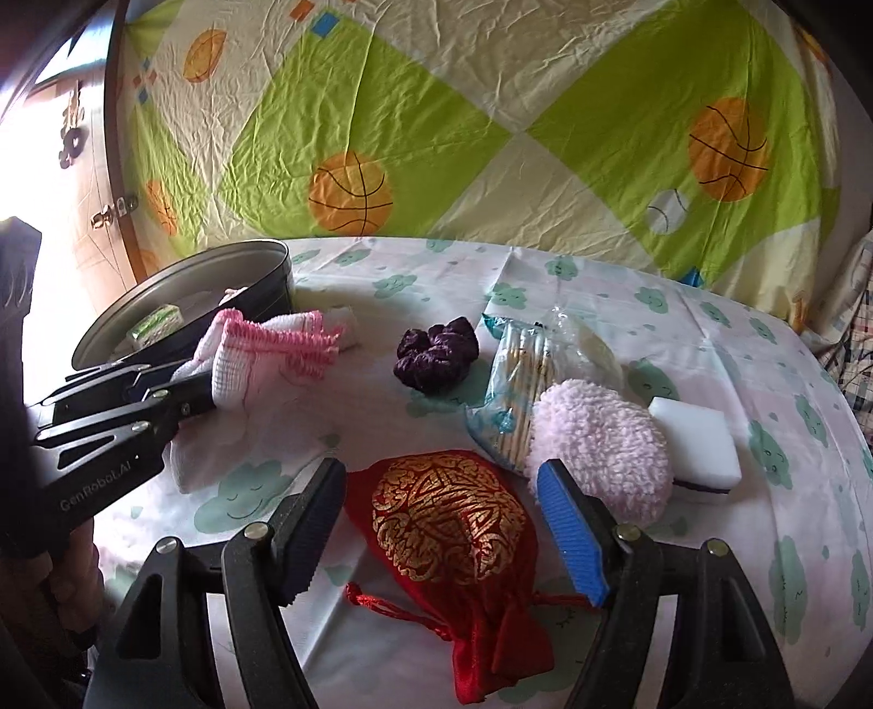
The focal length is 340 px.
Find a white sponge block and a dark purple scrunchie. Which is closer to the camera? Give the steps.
White sponge block: pixel (699, 442), depth: about 14.0 cm
Dark purple scrunchie: pixel (437, 355), depth: about 20.9 cm
Depths: 14.0 < 20.9
Closer: white sponge block
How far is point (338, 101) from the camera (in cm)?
33.2
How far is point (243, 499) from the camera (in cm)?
15.6
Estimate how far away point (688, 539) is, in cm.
12.4
